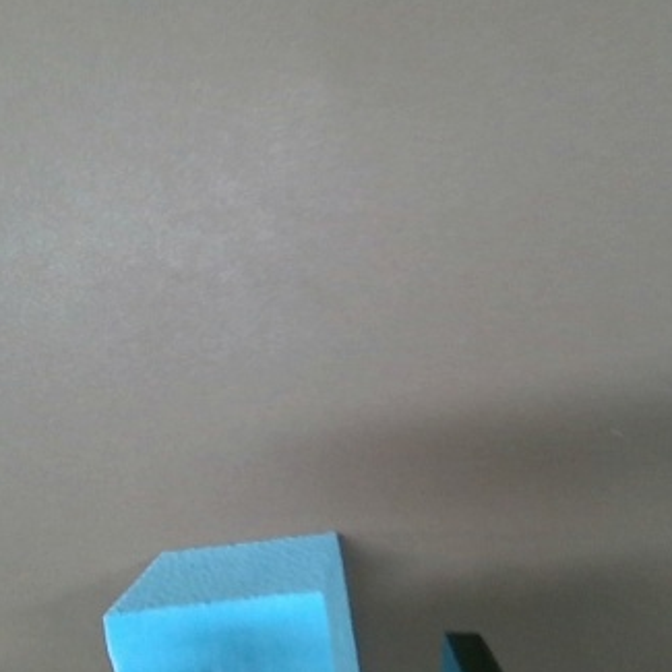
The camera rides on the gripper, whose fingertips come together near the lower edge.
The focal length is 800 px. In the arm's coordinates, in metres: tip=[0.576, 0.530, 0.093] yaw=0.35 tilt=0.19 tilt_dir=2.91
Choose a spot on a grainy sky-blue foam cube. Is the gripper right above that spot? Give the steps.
Grainy sky-blue foam cube: at (230, 637)
Where the gripper would land: (236, 608)
Gap right in the picture ≈ -0.001 m
Gap up in the picture ≈ -0.007 m
Picture right, in the arm's axes = (cos(yaw), sin(yaw)) = (cos(0.35), sin(0.35)) = (0.939, 0.343)
Picture up, in the arm's axes = (-sin(yaw), cos(yaw)) = (-0.343, 0.939)
Move = gap right × picture right + gap up × picture up = -0.001 × (0.939, 0.343) + (-0.007) × (-0.343, 0.939) = (0.001, -0.007) m
Goal = tip + move = (0.576, 0.530) + (0.001, -0.007) = (0.577, 0.523) m
Distance to move = √(0.001² + (-0.007)²) = 0.007 m
Lined up (within 0.02 m)? 0.007 < 0.02, so yes
